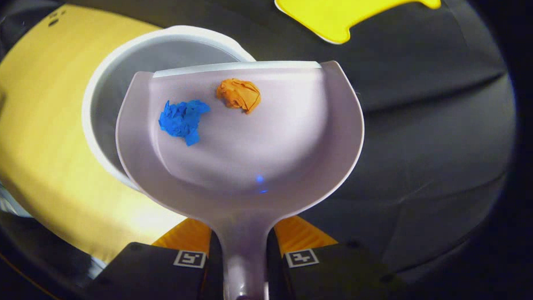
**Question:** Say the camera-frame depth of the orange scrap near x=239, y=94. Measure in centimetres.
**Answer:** Close to 14.9 centimetres.

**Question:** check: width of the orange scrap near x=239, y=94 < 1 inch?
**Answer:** No

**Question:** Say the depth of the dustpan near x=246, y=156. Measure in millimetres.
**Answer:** About 150 millimetres from the camera.

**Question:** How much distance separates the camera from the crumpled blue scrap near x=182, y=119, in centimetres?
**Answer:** The crumpled blue scrap near x=182, y=119 sits about 15.1 centimetres away.

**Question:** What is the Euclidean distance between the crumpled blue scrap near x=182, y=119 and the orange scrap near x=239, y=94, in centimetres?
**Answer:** My estimate is 5.4 centimetres.

